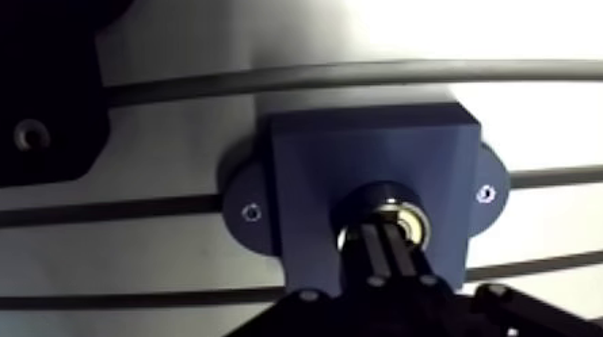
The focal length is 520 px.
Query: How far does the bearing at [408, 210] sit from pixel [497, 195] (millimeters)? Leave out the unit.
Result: 51
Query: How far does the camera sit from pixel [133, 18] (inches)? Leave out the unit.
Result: 7
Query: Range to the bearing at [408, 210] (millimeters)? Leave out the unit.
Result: 181
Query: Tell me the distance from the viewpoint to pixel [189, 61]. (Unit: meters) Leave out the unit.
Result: 0.19
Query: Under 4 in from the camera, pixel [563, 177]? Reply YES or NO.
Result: NO
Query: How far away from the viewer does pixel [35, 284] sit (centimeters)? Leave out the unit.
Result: 23
